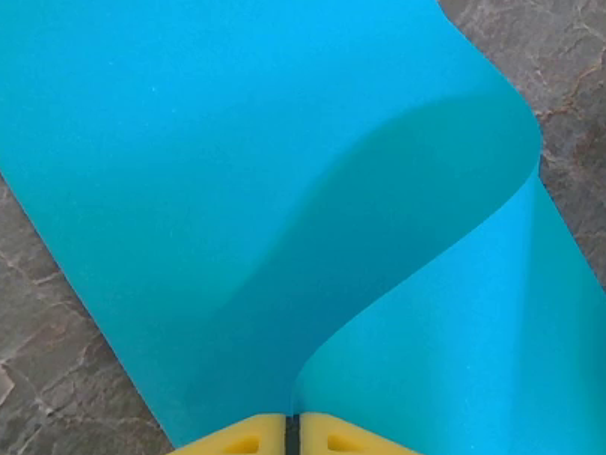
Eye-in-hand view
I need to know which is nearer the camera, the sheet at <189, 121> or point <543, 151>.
the sheet at <189, 121>
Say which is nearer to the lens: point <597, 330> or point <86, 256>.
point <86, 256>
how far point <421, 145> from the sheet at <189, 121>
0.047 m
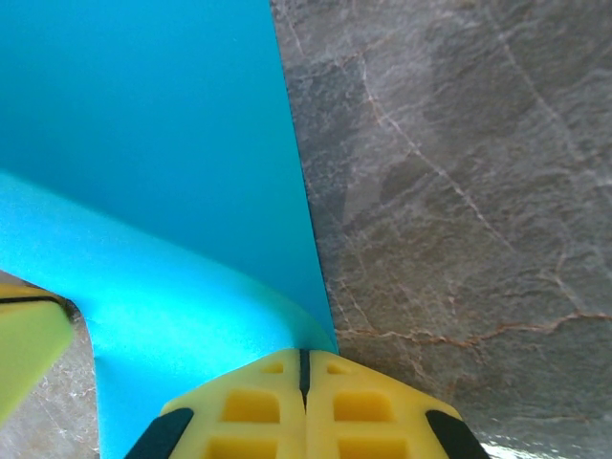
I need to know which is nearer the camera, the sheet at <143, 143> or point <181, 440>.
point <181, 440>
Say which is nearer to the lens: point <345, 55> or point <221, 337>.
point <345, 55>
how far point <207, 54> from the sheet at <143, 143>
0.029 m
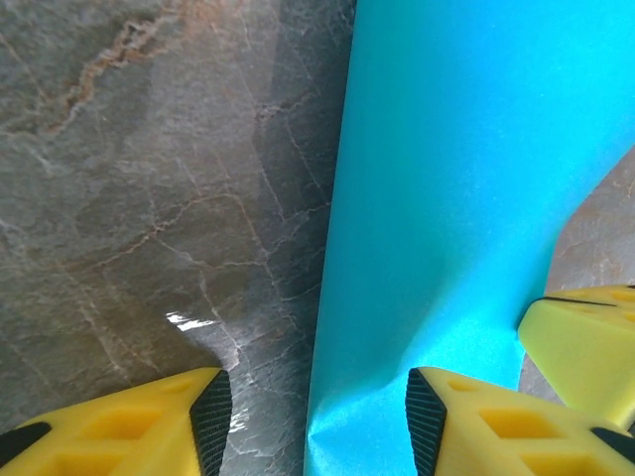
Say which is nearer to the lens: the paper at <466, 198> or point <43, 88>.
point <43, 88>
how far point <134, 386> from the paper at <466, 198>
0.083 m
